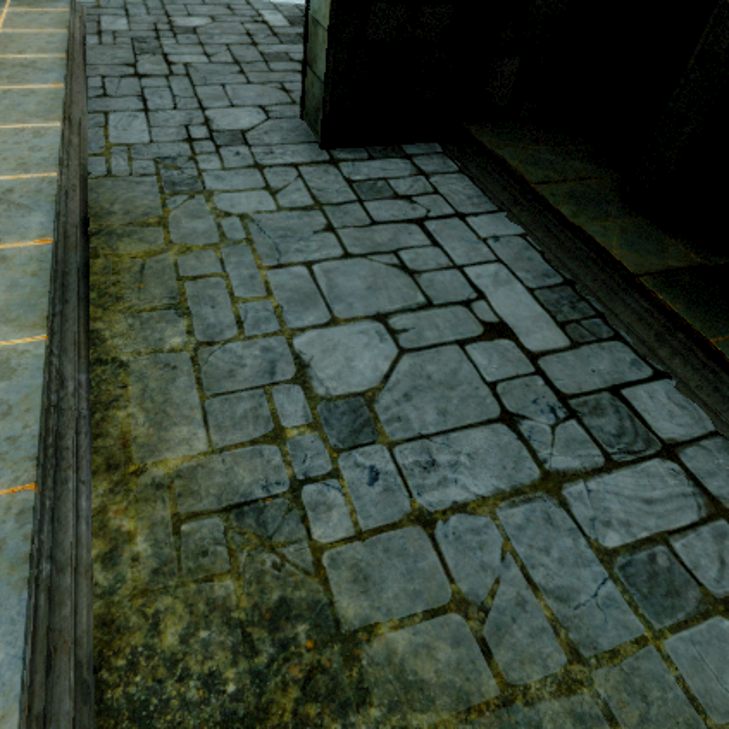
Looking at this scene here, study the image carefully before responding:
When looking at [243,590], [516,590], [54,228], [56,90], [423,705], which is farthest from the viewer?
[56,90]

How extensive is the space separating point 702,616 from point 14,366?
4.17 metres

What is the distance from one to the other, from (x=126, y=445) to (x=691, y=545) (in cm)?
343

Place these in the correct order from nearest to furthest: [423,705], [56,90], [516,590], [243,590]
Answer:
[423,705] < [243,590] < [516,590] < [56,90]

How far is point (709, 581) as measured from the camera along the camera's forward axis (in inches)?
131

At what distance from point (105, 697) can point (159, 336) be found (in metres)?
2.28

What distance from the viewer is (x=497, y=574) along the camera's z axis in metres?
3.18

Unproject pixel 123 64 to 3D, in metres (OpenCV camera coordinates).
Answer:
(-3.60, -4.47, 7.62)

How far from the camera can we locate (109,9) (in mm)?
9402

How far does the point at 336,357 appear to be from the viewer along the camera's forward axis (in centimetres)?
412

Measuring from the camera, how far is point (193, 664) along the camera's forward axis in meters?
2.68

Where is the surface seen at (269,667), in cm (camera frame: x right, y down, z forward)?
(-46, 141, 272)

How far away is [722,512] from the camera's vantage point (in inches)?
144

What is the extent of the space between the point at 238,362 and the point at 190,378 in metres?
0.36

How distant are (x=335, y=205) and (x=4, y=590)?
4.29 meters

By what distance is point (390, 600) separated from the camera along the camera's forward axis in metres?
3.01

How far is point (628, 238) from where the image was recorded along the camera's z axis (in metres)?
5.18

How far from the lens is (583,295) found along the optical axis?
505cm

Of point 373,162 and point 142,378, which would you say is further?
point 373,162

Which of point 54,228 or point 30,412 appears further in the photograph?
point 54,228

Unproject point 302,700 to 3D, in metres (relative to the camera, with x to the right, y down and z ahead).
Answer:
(-0.29, 1.51, 2.66)

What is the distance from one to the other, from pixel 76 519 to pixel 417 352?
2.52m

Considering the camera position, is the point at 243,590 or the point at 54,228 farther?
the point at 54,228
